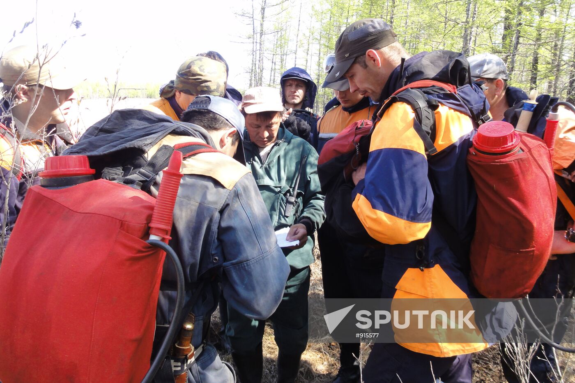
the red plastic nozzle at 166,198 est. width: 0.04 meters
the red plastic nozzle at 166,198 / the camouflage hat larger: the camouflage hat
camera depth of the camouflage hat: 1.90 meters
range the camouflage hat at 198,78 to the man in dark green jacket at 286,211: 0.69 meters
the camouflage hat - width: 0.17 meters
